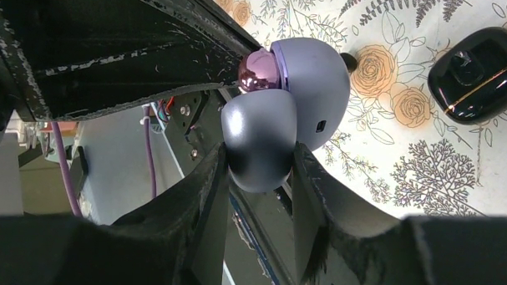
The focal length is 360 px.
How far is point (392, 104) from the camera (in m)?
0.256
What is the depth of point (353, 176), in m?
0.280
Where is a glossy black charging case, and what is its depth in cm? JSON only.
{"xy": [486, 73], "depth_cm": 19.0}
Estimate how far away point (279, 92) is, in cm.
12.0
